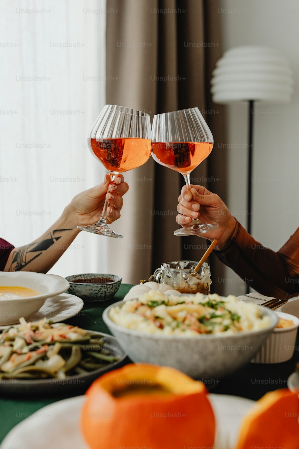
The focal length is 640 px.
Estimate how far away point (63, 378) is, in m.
0.891
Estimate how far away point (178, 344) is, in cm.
84.4
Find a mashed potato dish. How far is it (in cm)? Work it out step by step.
Location: (188, 314)
Opposite edges: (110, 313), (269, 317)
Span in the image = √((269 − 110)² + (317 − 313)²) = 159 px
Actual span ≈ 23.1 cm
Depth = focal length × actual span / span in the image = 640 × 23.1 / 159 = 93.0 cm
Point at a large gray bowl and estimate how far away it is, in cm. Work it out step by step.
Location: (193, 348)
Opposite edges: (120, 344), (257, 350)
Span in the image = √((257 − 120)² + (350 − 344)²) = 137 px
Actual span ≈ 18.6 cm
Depth = focal length × actual span / span in the image = 640 × 18.6 / 137 = 86.9 cm
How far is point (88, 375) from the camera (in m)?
0.900
